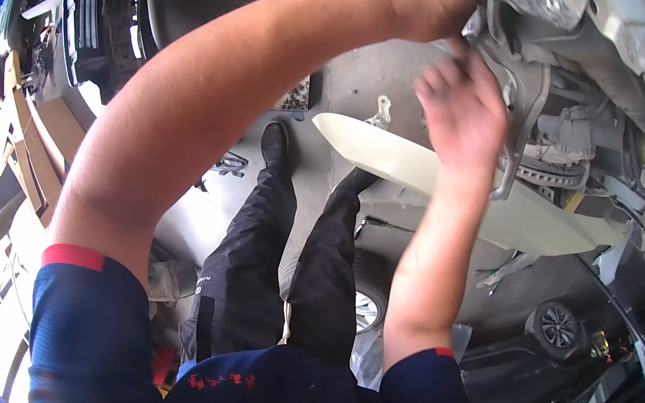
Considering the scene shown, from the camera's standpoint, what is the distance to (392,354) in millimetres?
280

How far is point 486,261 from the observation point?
3.902 ft

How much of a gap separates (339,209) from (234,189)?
0.590 metres

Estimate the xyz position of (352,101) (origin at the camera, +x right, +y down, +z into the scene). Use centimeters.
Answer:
(11.2, -38.3, 89.5)

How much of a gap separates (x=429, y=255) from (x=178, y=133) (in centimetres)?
27.4

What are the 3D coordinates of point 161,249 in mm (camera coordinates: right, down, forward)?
(-998, 296, 1291)

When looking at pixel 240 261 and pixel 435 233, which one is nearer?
pixel 435 233

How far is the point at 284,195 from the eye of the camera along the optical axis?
2.886 ft

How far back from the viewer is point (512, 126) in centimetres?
25.3

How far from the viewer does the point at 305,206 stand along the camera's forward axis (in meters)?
1.144

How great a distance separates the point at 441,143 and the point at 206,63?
0.744 feet

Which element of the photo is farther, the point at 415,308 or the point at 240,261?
the point at 240,261

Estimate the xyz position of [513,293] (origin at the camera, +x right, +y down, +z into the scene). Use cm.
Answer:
(158.4, 76.6, 151.0)

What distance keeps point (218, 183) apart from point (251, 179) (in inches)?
9.50

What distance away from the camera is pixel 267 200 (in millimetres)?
803

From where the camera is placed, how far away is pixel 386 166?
28.61 inches

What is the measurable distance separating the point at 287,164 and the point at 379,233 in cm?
53.6

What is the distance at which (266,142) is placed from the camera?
3.157ft

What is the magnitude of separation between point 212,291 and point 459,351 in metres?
1.616

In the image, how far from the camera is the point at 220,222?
1.266 metres
